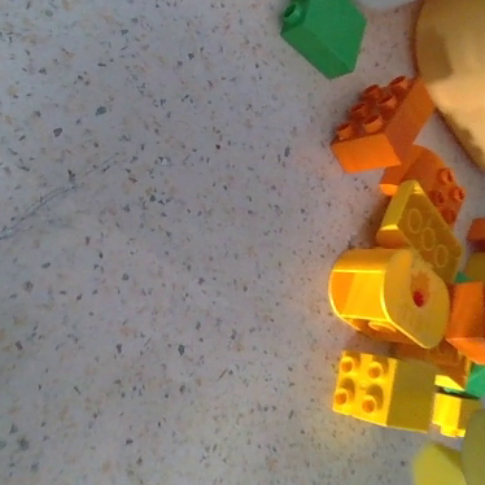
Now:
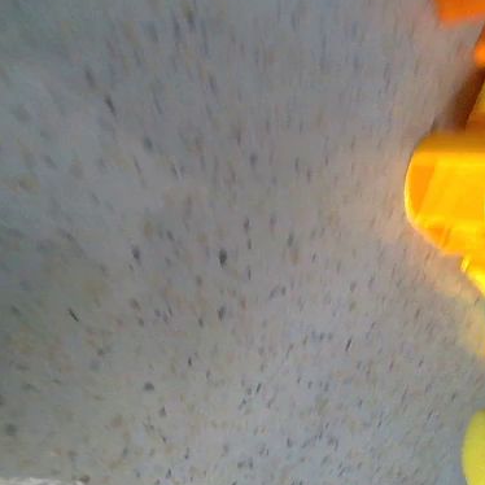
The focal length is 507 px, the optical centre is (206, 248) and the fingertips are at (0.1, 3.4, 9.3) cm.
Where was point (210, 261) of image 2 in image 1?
[172, 352]
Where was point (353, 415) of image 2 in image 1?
[302, 475]
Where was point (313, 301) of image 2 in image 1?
[256, 380]
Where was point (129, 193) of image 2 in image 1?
[113, 308]
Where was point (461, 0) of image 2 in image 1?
[356, 161]
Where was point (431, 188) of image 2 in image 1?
[352, 290]
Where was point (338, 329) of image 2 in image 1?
[280, 402]
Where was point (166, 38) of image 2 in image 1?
[135, 209]
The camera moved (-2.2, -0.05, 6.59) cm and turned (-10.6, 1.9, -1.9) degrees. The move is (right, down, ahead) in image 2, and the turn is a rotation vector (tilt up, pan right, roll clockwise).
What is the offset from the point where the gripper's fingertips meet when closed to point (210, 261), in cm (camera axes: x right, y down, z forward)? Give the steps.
Match in image 1: (172, 352)
Lens distortion: small
With the camera's turn undone = (172, 352) rotated by (10.6, -1.9, 1.9) degrees = (154, 256)
Shift in x = 154 − 210 = -56 px
Pixels from centre = 154 − 206 = -52 px
Depth = (focal length × move right − pixels from centre × move ahead) ÷ shift = (507 × (-2.2) − (-52) × 6.59) ÷ (-56) = (-1115.4 − (-342.68)) ÷ (-56) = -772.72 ÷ (-56) = 13.8 cm
Right of the camera = (x − centre x) × depth ÷ focal length = (210 − 206) × 13.8 ÷ 507 = 0.1 cm
Down from the camera = (y − centre y) × depth ÷ focal length = (261 − 248) × 13.8 ÷ 507 = 0.4 cm
Offset = (right, down, depth) − fingertips = (0.1, 0.4, 13.8) − (0.1, 3.4, 9.3) = (0.0, -3.0, 4.5) cm
Between the fingers? no
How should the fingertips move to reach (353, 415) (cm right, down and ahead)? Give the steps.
Match in image 1: (302, 475)
Lens distortion: small
With the camera's turn undone = (302, 475) rotated by (10.6, -1.9, 1.9) degrees = (274, 372)
Shift in x = 274 − 353 = -79 px
Pixels from centre = 274 − 206 = 68 px
Depth = (focal length × move right − pixels from centre × move ahead) ÷ shift = (507 × (-2.2) − 68 × 6.59) ÷ (-79) = (-1115.4 − 448.12) ÷ (-79) = -1563.52 ÷ (-79) = 19.8 cm
Right of the camera = (x − centre x) × depth ÷ focal length = (353 − 206) × 19.8 ÷ 507 = 5.7 cm
Down from the camera = (y − centre y) × depth ÷ focal length = (415 − 248) × 19.8 ÷ 507 = 6.5 cm
Offset = (right, down, depth) − fingertips = (5.7, 6.5, 19.8) − (0.1, 3.4, 9.3) = (5.6, 3.1, 10.5) cm
Between the fingers? no
